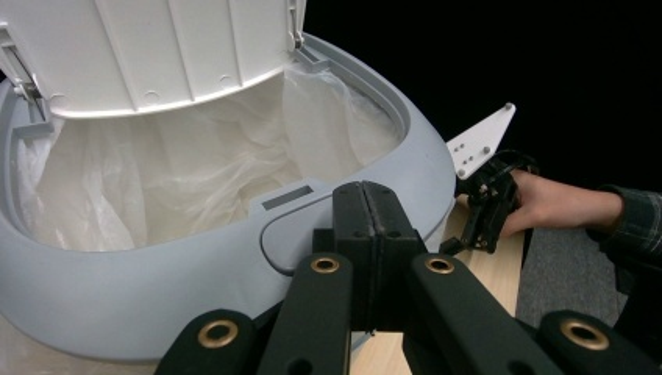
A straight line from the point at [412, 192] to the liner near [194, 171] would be 8.0 in long.
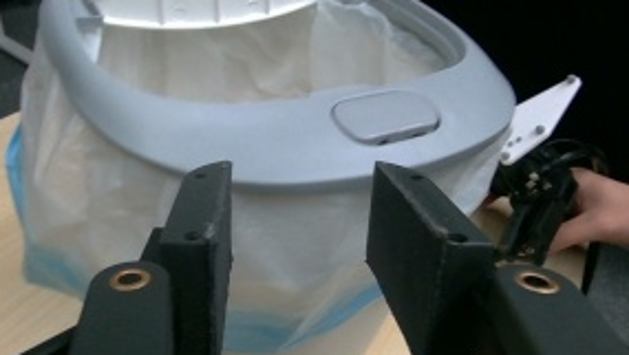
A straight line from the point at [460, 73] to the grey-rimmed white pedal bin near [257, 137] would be 3.8 in long.
